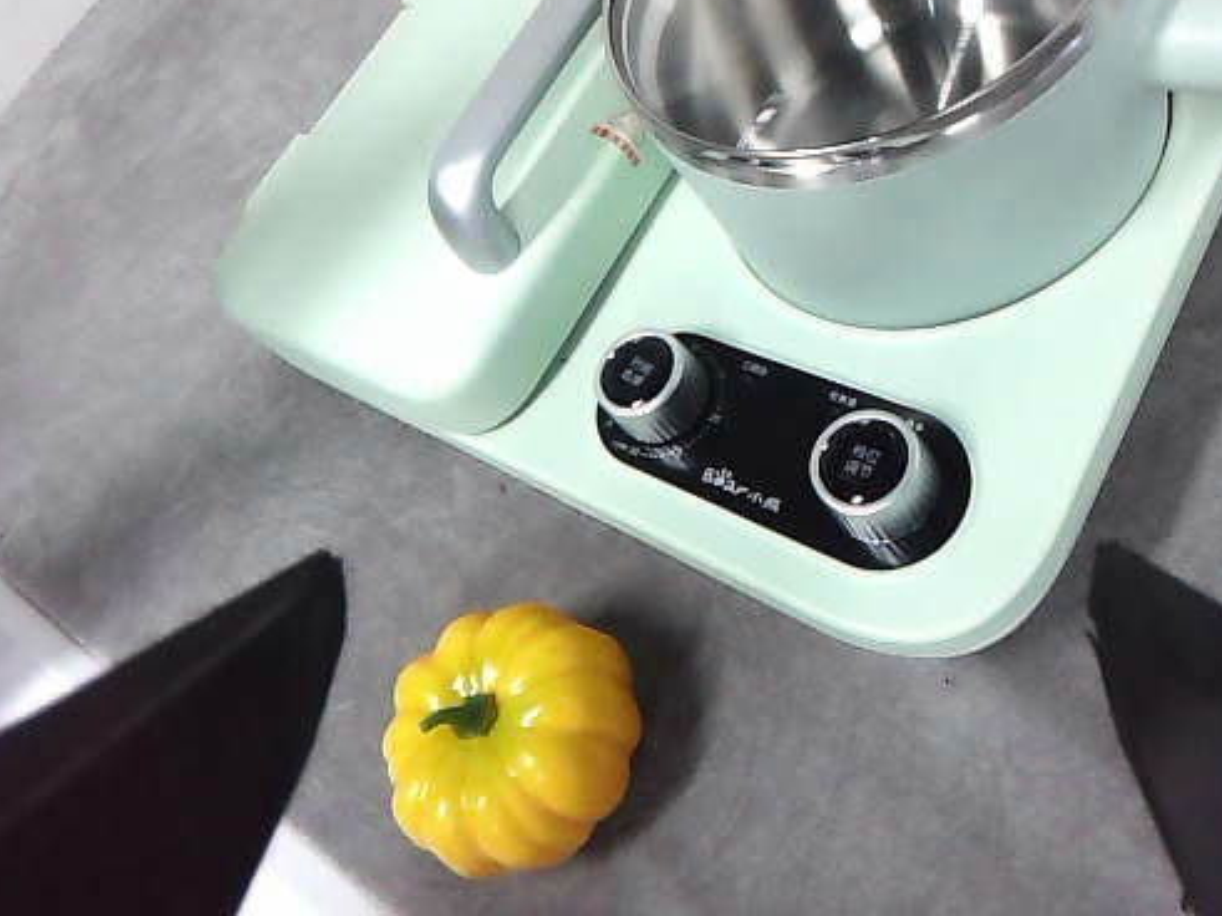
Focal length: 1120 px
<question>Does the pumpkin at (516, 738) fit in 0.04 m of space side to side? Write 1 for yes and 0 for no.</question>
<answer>0</answer>
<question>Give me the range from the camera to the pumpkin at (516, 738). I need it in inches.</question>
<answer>approx. 13.4 in</answer>
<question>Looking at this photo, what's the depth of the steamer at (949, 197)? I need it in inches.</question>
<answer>approx. 11.7 in</answer>
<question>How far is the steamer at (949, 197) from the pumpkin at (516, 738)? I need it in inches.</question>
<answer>approx. 8.1 in</answer>
